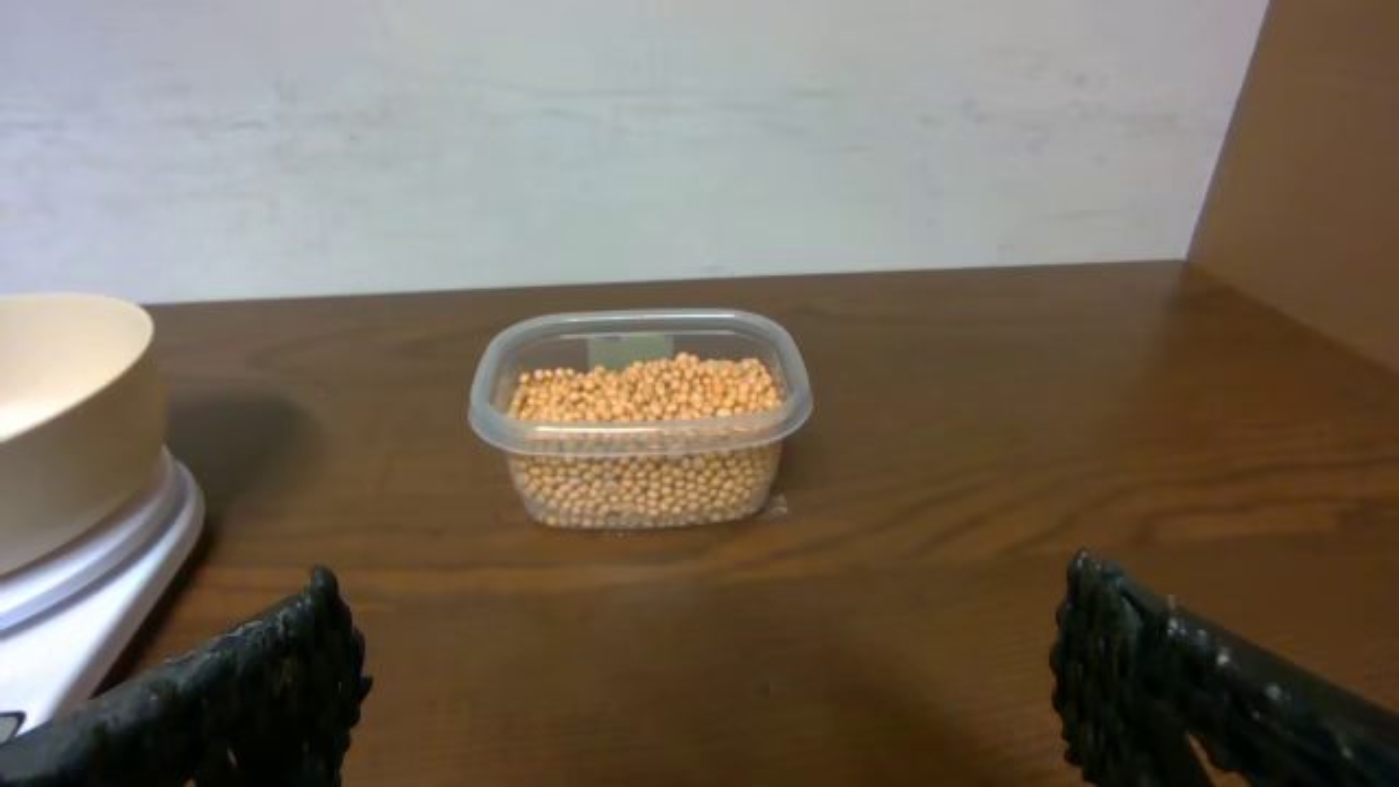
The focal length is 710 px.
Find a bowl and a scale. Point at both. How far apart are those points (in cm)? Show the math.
Bowl: at (103, 444), depth: about 27.6 cm
Scale: at (79, 597), depth: about 28.2 cm
Gap in the image plane: about 6.4 cm
Depth gap = 28.2 - 27.6 = 0.6 cm
Total distance = sqrt(gap in the image plane^2 + depth gap^2) = sqrt(6.4^2 + 0.6^2) = 6.4 cm
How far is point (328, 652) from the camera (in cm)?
9.0
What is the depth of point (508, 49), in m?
0.513
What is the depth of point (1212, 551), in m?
0.335
